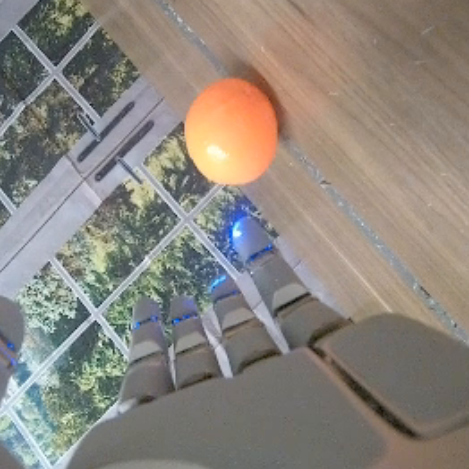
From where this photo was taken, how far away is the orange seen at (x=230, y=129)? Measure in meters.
About 0.297 meters
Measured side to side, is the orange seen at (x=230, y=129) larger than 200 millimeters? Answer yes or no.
No
